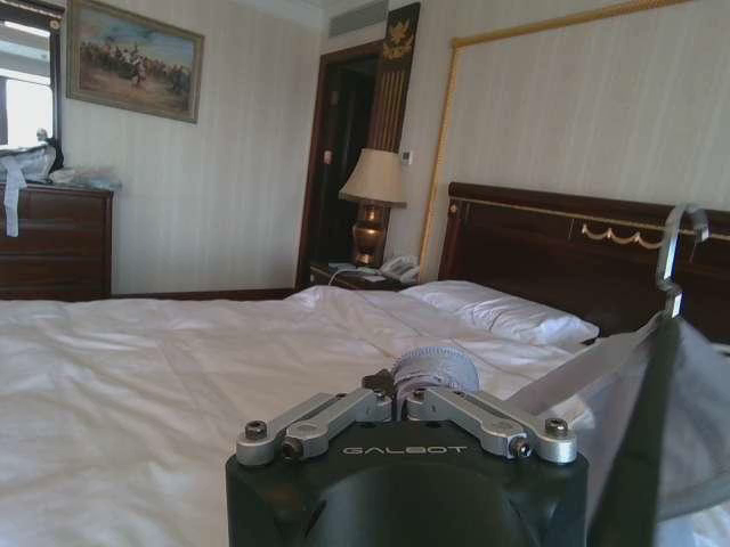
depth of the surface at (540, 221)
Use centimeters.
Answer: 215.2
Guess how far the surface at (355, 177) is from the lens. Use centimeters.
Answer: 278.5
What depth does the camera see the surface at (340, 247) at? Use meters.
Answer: 4.081
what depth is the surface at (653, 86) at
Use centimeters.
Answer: 180.7
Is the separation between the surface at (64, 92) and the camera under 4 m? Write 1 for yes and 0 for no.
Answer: 1
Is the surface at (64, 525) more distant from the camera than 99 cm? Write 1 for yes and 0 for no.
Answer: 0
